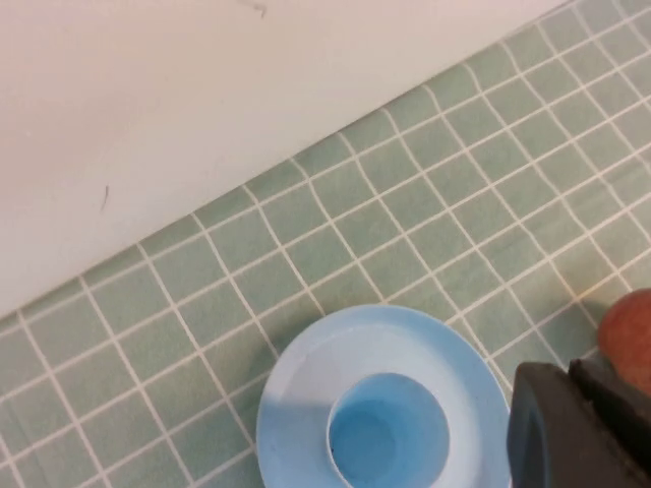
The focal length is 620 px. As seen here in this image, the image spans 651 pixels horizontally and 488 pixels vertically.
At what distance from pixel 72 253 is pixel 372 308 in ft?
0.746

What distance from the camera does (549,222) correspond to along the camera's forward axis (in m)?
0.566

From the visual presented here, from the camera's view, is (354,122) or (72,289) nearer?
(72,289)

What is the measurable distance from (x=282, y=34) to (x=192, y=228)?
0.632 ft

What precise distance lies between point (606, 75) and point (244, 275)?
0.434 meters

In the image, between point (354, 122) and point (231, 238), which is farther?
point (354, 122)

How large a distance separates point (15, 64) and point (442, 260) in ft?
1.187

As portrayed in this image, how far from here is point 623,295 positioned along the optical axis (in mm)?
546

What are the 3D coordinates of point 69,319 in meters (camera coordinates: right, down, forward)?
(-0.197, 0.053, 0.477)

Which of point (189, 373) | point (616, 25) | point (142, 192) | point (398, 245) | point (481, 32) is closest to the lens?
point (142, 192)

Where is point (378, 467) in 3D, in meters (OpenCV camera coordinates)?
(0.038, 0.159, 0.457)

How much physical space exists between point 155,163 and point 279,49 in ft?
0.366

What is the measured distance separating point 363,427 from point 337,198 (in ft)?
0.646

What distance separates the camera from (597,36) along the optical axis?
670 millimetres

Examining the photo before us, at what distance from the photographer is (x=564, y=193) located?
580mm

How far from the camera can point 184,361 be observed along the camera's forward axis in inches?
18.89

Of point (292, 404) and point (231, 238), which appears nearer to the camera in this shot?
point (292, 404)

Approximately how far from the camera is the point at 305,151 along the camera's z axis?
22.00 inches

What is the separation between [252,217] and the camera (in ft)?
1.734

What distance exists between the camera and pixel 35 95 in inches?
11.89

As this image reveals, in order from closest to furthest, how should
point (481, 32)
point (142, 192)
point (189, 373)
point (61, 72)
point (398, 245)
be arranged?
point (61, 72) → point (142, 192) → point (189, 373) → point (398, 245) → point (481, 32)

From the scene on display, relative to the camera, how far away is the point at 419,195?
55.8 cm

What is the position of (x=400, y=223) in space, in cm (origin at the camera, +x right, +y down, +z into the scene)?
(6.4, -2.4, 54.4)
